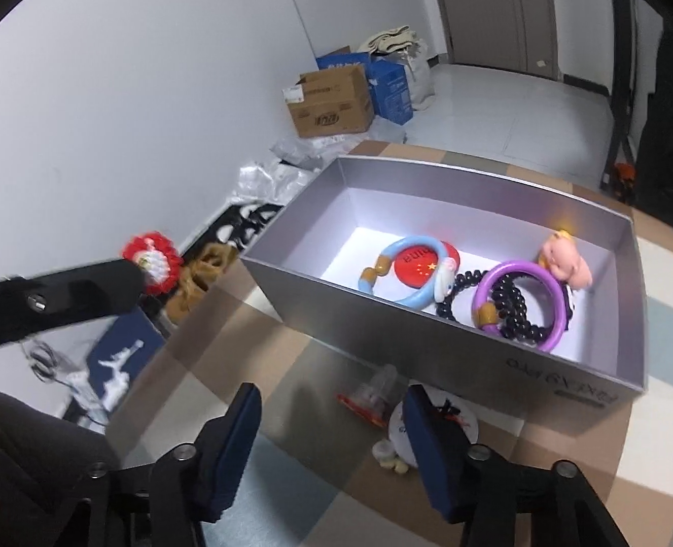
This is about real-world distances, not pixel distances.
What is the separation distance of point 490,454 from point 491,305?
89 millimetres

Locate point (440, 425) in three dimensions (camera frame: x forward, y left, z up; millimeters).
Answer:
(84, -32, -46)

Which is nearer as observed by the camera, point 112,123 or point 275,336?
point 275,336

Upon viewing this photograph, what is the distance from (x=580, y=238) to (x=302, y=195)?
160 mm

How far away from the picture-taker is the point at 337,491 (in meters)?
0.120

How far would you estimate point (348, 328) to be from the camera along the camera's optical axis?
14.2 cm

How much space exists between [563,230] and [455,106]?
4.921 ft

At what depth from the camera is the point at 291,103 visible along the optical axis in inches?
38.49

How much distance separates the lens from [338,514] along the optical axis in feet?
0.367

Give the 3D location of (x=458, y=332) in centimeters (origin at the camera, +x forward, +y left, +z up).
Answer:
(9.8, -4.1, -1.9)

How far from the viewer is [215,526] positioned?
0.376 ft

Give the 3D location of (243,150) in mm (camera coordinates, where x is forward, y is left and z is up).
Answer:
(1005, 319, 437)

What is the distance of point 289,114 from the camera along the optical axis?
3.595 ft

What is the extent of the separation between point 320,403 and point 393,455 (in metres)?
0.049

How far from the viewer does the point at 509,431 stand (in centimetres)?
11.8

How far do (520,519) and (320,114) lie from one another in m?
1.129

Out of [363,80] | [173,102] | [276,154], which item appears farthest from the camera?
[276,154]

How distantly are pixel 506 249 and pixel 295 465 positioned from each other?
170 millimetres

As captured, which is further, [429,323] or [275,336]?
[275,336]

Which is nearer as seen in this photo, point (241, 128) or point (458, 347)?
point (458, 347)

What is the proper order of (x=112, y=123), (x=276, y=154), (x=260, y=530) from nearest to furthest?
(x=260, y=530) → (x=112, y=123) → (x=276, y=154)

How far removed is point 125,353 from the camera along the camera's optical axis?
2.132 ft

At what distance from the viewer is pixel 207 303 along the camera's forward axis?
0.734 ft
